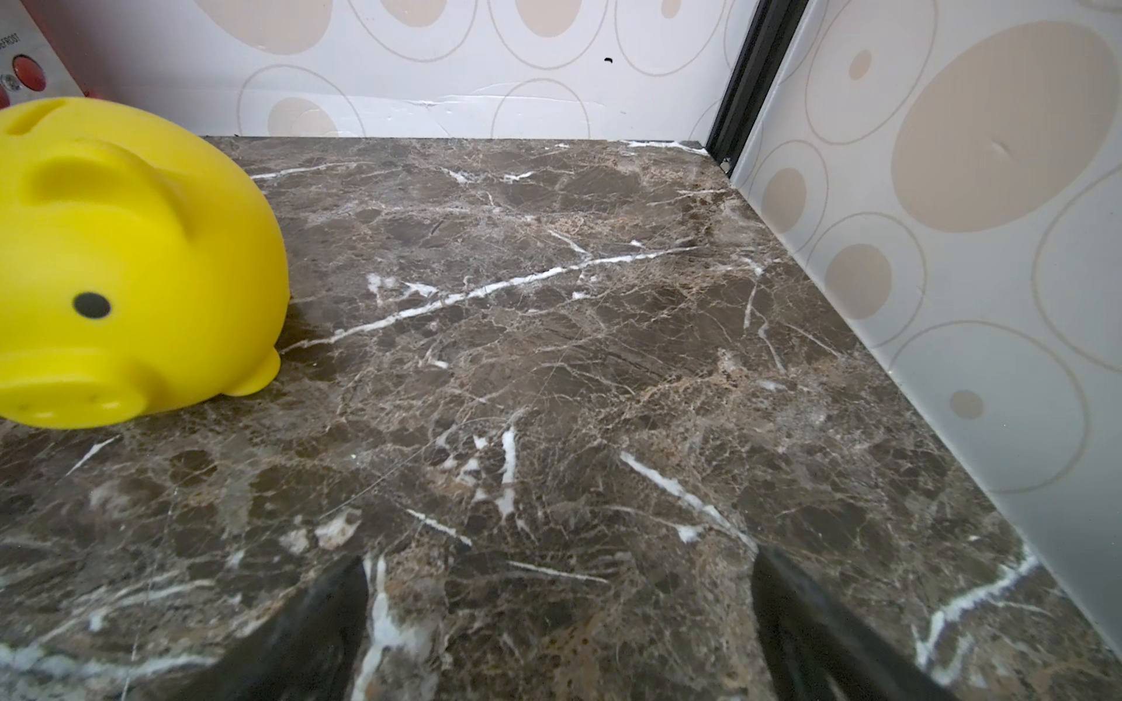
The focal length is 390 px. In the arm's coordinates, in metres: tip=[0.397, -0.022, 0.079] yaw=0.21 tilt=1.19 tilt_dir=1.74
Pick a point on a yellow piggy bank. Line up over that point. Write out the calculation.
Yellow piggy bank: at (146, 269)
Going straight down, the gripper lands at: (544, 624)
Offset right in the picture ≈ -0.133 m
Offset up in the picture ≈ 0.072 m
Picture right, in the arm's axes = (cos(yaw), sin(yaw)) = (cos(0.21), sin(0.21)) = (0.978, 0.208)
Picture up, in the arm's axes = (-sin(yaw), cos(yaw)) = (-0.208, 0.978)
Move = offset right * picture right + offset up * picture up = -0.133 * (0.978, 0.208) + 0.072 * (-0.208, 0.978) = (-0.145, 0.043) m
Target = tip + move = (0.397, -0.022) + (-0.145, 0.043) = (0.252, 0.021) m
Distance to move = sqrt((-0.145)^2 + 0.043^2) = 0.151 m
Already lined up (within 0.02 m)? 0.151 >= 0.02, so no
